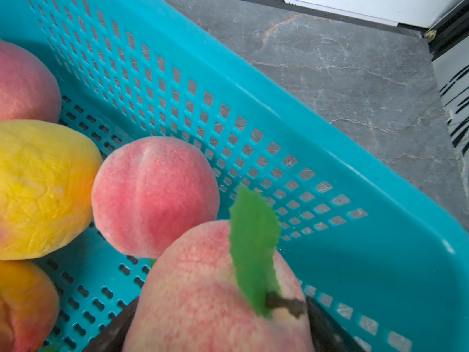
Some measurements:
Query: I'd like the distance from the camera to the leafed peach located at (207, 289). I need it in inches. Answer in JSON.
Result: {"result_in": 2.5}
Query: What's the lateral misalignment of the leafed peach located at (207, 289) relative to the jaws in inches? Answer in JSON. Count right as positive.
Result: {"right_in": -0.2}
